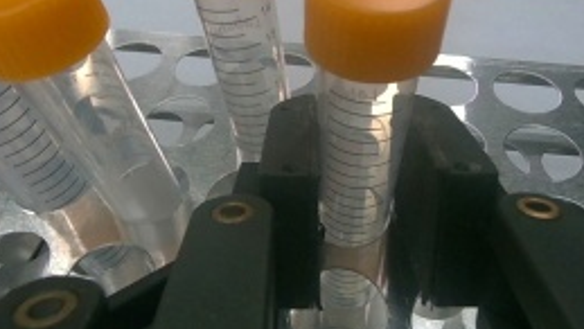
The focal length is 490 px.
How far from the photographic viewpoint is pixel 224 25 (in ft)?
0.325

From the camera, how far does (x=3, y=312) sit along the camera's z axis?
5.9 centimetres

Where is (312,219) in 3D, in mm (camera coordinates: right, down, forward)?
(3, 9, 78)

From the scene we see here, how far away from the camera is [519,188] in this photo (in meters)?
0.105

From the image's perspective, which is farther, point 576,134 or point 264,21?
point 576,134

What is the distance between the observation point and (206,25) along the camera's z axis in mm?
102

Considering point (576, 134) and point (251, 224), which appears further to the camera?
point (576, 134)

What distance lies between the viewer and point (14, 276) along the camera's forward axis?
10.7 cm

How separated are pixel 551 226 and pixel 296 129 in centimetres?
4.4

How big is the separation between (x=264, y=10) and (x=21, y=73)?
0.152 ft

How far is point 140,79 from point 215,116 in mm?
28

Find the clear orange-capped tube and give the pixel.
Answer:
(364, 84)

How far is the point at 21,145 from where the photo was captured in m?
0.102

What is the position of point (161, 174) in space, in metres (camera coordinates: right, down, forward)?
(-0.028, 0.002, 0.108)

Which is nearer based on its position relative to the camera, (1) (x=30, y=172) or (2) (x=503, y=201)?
(2) (x=503, y=201)

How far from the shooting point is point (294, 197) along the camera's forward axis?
0.251ft

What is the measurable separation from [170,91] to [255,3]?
5.3 centimetres

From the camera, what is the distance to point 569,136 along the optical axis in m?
0.121
